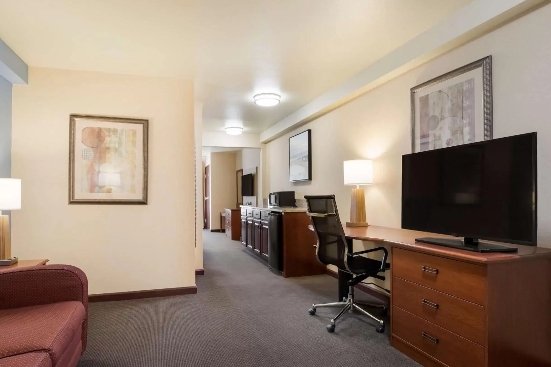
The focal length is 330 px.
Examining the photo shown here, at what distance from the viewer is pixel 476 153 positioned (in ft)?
6.80

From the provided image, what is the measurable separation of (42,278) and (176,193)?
1853 mm

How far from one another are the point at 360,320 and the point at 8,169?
141 inches

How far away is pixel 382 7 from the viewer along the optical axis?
8.04 feet

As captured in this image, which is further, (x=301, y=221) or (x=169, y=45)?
(x=301, y=221)

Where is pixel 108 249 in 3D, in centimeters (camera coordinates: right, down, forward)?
(-177, 70, 340)

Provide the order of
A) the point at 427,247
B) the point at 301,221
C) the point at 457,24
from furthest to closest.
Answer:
the point at 301,221 > the point at 457,24 > the point at 427,247

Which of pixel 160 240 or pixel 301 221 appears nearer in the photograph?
pixel 160 240

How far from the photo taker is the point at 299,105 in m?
5.08

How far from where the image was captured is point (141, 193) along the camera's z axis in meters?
3.51

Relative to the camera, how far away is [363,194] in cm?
364

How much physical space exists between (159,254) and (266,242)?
6.55 ft

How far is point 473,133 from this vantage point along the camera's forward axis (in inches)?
101

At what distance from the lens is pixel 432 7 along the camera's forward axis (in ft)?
8.15

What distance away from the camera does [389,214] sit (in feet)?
11.3

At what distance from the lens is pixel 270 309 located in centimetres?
319

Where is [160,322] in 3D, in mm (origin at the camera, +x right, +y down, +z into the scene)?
(-1016, 1224, 2818)

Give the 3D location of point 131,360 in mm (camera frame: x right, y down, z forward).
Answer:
(-969, 1194, 2129)

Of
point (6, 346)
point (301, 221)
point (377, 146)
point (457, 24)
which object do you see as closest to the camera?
point (6, 346)

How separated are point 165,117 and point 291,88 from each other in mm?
1596

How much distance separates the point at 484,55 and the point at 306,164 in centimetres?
298

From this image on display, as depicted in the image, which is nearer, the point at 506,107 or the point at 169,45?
the point at 506,107

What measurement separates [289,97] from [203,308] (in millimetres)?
2937
